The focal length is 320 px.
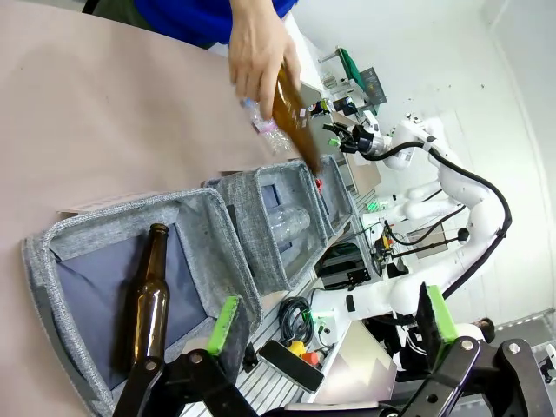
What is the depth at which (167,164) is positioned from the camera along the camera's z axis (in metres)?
0.487

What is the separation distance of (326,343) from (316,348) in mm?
38

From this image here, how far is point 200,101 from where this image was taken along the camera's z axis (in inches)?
24.00

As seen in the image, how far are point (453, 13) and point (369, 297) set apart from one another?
3.488 m

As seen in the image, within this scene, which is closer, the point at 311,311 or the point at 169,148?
the point at 169,148

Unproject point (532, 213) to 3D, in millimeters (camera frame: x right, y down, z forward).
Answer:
(2842, 1, 2694)

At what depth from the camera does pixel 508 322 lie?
2.974 metres

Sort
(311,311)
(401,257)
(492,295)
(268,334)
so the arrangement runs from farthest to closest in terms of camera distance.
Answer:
(492,295)
(401,257)
(311,311)
(268,334)

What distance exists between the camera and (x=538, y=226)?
267.5 centimetres

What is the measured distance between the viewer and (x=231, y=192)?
519 mm

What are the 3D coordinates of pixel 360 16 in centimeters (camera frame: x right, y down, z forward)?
(85.1, -204.4, 274.9)

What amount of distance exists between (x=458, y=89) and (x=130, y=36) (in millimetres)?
3481

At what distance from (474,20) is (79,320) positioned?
411.0cm

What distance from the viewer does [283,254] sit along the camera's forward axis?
0.708 metres

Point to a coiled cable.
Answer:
(295, 315)

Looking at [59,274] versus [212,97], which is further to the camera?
[212,97]

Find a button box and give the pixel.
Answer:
[310, 358]

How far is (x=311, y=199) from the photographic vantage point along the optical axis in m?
0.759

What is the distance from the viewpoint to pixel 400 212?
1969 millimetres
